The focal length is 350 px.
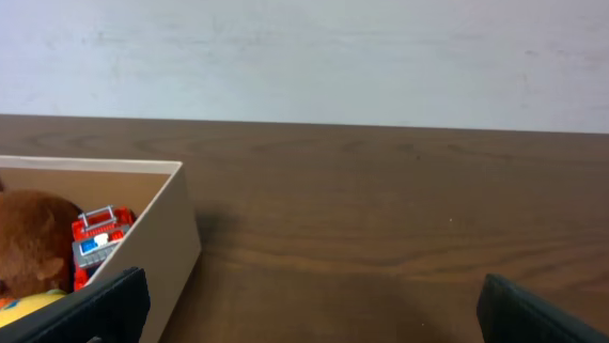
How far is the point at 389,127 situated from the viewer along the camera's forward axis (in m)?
0.599

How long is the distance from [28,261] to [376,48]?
0.492 m

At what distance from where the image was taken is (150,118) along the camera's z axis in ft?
2.087

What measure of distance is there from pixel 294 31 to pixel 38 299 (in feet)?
1.484

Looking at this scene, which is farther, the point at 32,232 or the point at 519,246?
the point at 519,246

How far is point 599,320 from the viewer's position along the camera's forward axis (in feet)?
0.899

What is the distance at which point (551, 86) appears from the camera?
53.9 cm

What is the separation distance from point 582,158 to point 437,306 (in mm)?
387

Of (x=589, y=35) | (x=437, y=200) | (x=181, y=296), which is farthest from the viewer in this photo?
(x=589, y=35)

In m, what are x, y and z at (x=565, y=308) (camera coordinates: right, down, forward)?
(0.217, 0.114, 0.283)

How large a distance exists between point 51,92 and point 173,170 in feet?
1.661

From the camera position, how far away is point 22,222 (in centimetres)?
26.1

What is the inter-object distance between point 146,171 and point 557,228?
417 millimetres

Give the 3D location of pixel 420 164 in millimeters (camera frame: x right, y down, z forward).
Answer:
(164, -11, 489)

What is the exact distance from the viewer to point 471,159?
500 mm

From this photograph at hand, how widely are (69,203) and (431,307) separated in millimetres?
326

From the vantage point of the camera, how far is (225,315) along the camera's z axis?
0.929 ft

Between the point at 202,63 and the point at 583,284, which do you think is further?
the point at 202,63

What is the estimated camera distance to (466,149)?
53.0 centimetres

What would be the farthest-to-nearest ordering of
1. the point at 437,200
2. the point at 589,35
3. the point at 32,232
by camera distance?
1. the point at 589,35
2. the point at 437,200
3. the point at 32,232

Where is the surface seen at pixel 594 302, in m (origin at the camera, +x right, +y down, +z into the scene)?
(0.245, 0.111, 0.287)

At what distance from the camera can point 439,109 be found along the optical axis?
22.65 inches

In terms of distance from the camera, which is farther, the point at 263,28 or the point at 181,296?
the point at 263,28
